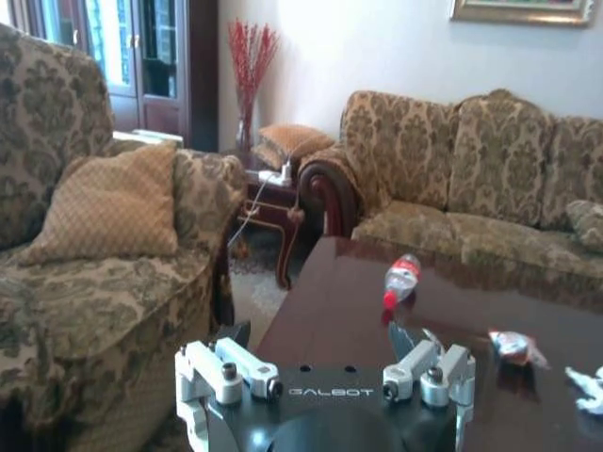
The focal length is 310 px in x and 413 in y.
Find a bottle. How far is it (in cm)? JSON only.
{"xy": [402, 275], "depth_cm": 84.3}
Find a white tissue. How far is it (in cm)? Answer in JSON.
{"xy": [587, 383], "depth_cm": 61.1}
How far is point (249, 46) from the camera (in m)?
2.394
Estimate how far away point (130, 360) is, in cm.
77.0
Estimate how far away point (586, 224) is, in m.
1.558
